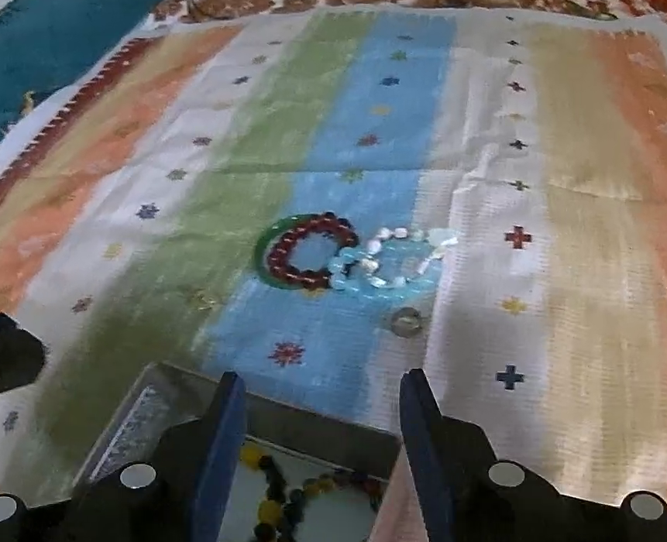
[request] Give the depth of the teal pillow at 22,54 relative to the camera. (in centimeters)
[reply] about 65 cm
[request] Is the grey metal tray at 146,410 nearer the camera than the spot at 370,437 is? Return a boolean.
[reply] false
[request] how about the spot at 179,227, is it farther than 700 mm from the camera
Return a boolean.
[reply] false
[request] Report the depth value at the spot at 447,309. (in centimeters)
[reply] about 31 cm
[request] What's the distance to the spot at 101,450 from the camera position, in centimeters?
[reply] about 21 cm
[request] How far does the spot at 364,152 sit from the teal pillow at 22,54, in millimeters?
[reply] about 681 mm
